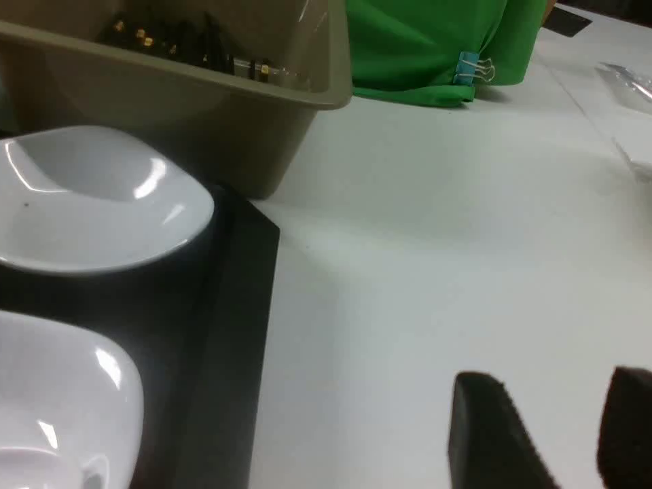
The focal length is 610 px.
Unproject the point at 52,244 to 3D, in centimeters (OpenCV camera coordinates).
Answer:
(-14.8, 0.0, 33.7)

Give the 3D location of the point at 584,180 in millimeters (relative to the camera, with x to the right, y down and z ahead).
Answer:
(252, -62, 602)

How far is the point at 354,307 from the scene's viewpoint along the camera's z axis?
0.368 m

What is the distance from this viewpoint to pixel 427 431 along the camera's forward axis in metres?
0.303

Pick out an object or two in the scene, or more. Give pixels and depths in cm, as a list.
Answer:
- white table (460, 238): 46.0 cm

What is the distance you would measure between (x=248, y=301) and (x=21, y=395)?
0.113m

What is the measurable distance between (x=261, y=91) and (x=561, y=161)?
15.44 inches

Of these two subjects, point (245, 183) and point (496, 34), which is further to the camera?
point (496, 34)

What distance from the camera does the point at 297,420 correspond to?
0.291m

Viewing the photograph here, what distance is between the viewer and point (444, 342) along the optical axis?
0.361m

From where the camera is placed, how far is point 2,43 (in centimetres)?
34.7

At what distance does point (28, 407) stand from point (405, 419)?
6.74 inches

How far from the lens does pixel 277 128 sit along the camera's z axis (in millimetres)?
384

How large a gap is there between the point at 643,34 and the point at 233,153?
1231 mm

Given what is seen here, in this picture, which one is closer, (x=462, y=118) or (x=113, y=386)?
(x=113, y=386)

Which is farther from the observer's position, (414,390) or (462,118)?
(462,118)

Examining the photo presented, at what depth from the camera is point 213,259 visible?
35.5 cm

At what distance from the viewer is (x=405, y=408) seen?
313mm
